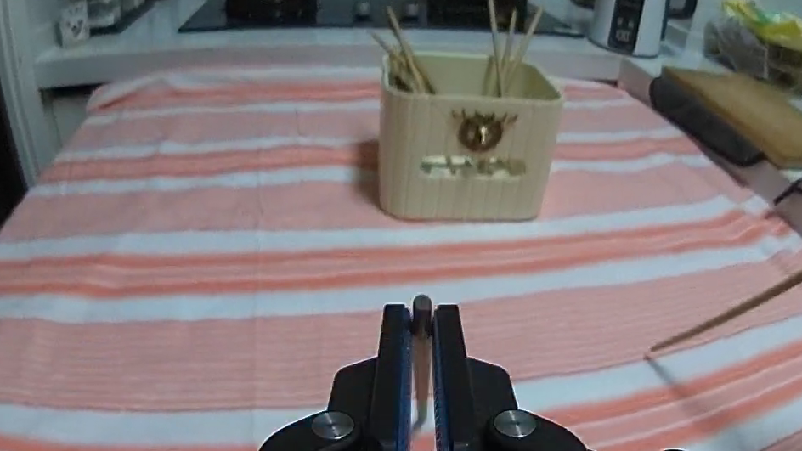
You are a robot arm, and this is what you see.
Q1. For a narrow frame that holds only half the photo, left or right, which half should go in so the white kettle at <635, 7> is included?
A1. right

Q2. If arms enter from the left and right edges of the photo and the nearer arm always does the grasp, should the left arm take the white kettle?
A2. no

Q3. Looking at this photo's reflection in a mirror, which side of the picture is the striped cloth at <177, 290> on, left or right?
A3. right

